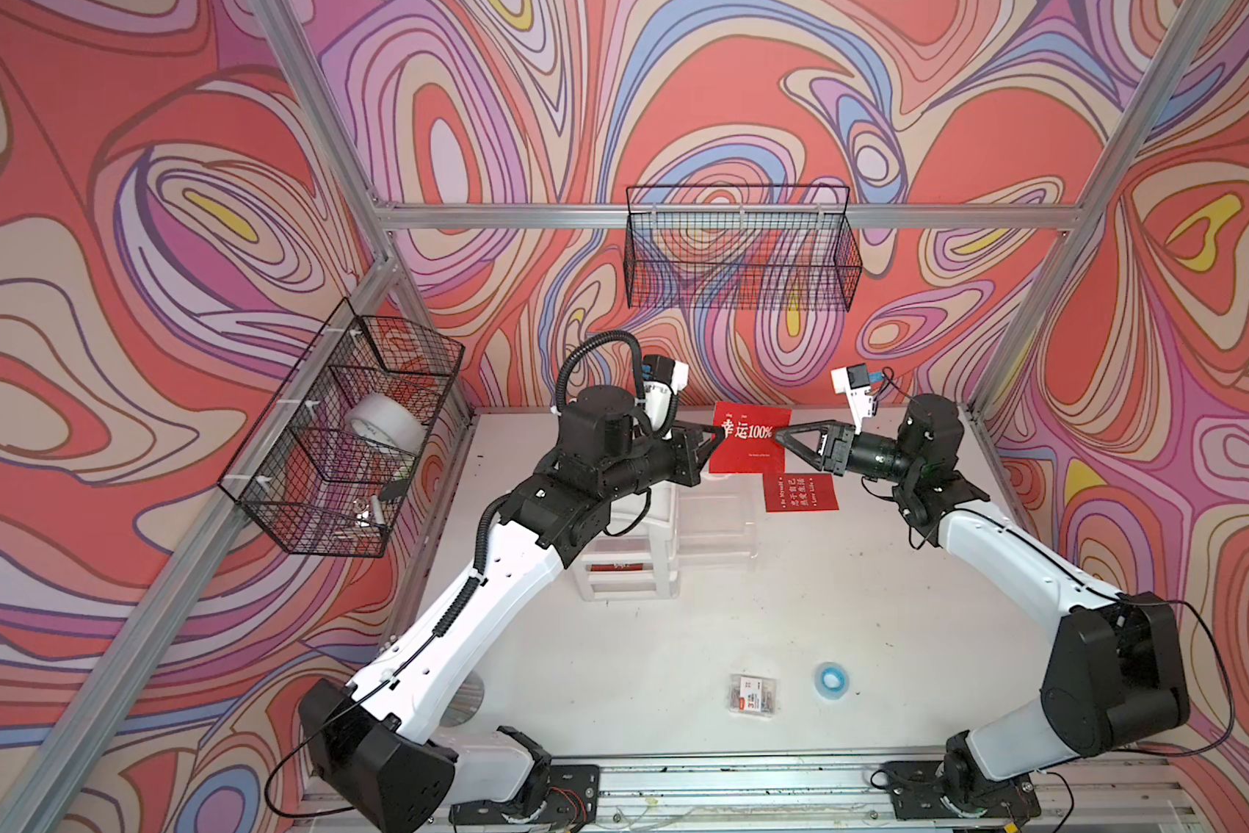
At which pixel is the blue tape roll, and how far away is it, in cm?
(833, 679), 84.8 cm
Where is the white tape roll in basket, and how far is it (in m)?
(372, 416), 0.767 m
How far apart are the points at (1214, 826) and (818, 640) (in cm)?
54.8
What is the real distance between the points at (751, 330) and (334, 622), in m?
0.901
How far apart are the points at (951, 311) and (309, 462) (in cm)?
114.1
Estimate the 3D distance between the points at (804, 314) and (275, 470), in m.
0.907
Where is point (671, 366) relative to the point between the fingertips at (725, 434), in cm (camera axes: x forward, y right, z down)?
-7.8, -6.5, -7.3
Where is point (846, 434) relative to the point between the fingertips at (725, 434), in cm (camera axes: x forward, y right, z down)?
-0.7, 15.3, 0.0
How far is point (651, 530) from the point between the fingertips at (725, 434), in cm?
18.6
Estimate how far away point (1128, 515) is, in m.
0.828
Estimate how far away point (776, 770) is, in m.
0.782
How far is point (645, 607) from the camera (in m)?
0.928
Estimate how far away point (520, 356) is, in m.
1.159
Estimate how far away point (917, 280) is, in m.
1.035
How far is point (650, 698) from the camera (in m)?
0.838
